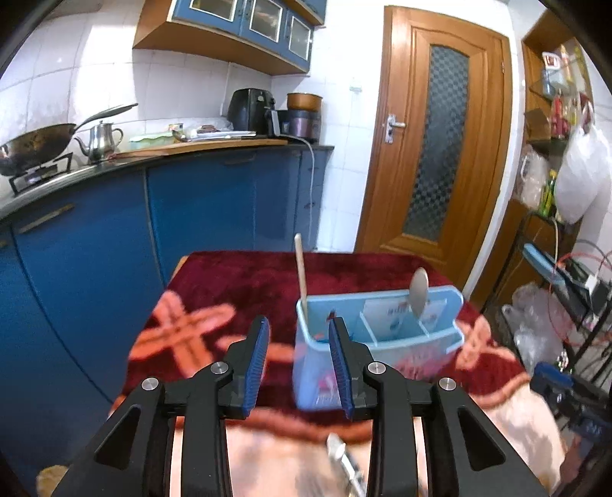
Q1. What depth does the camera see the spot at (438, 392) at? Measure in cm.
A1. Approximately 6.0cm.

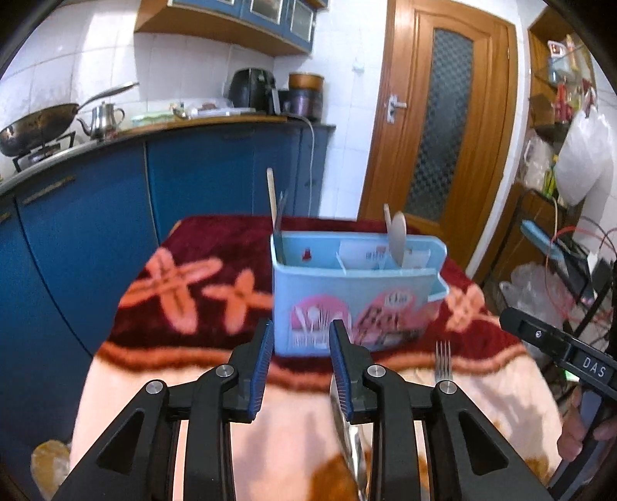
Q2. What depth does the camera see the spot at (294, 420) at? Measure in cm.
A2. Approximately 17.3cm.

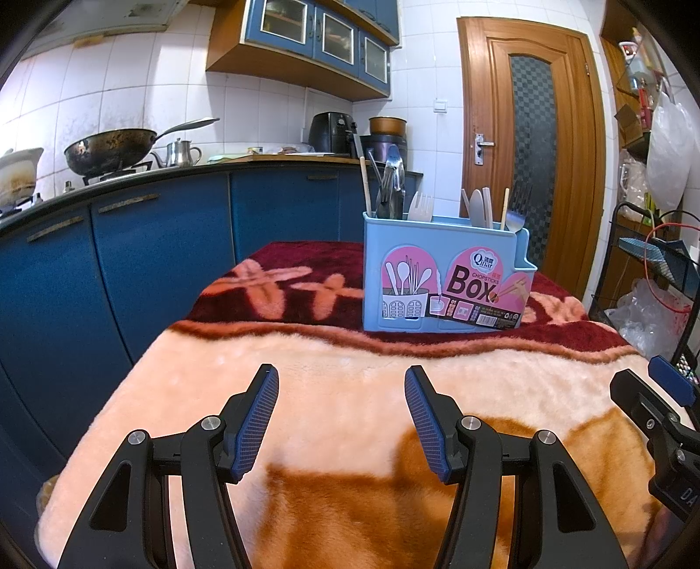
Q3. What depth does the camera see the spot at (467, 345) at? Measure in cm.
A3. Approximately 23.5cm.

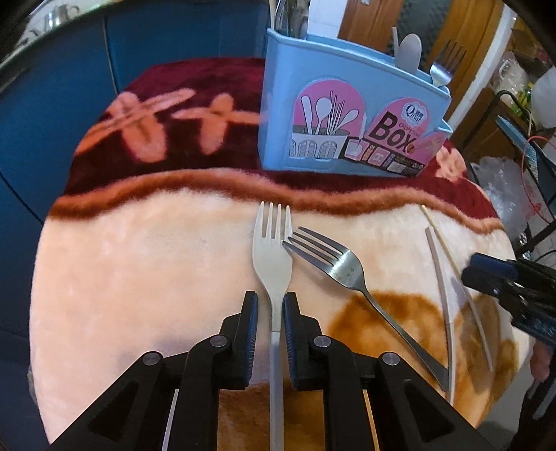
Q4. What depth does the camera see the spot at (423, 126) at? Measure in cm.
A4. Approximately 14.9cm.

